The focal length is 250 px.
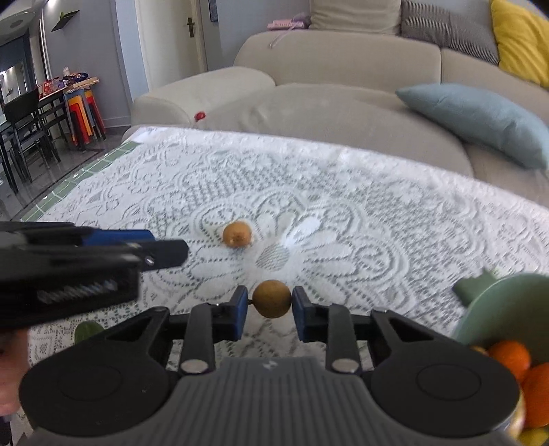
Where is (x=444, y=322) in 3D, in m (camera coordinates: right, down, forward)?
(0.144, 0.076, 0.168)

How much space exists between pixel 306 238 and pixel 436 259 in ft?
0.452

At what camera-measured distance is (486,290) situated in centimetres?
9.5

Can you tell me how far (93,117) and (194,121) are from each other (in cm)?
216.4

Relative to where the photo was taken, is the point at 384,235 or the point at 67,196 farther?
the point at 67,196

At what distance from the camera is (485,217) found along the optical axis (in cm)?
25.9

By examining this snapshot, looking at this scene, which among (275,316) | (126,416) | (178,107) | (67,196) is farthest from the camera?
(178,107)

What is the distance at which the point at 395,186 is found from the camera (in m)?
0.323

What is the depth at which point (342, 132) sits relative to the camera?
1.584ft

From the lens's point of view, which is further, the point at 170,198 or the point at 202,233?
the point at 170,198

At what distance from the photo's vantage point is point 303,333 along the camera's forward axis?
0.097 m

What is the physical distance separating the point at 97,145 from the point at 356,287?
2721 mm

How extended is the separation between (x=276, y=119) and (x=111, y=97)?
228.6cm

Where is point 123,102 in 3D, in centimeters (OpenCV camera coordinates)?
(-135.9, -118.9, 188.5)

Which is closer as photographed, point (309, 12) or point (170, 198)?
point (170, 198)

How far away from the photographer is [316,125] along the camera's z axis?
516mm

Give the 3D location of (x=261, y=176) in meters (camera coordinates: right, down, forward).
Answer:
(-0.012, -0.077, 0.359)

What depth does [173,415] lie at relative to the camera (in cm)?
3.8

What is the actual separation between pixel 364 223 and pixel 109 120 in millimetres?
2780

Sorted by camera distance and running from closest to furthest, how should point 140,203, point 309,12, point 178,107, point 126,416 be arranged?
point 126,416
point 140,203
point 178,107
point 309,12

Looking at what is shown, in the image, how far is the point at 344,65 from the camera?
0.908 metres

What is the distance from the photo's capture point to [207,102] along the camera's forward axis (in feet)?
2.470

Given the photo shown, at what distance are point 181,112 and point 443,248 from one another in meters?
0.750
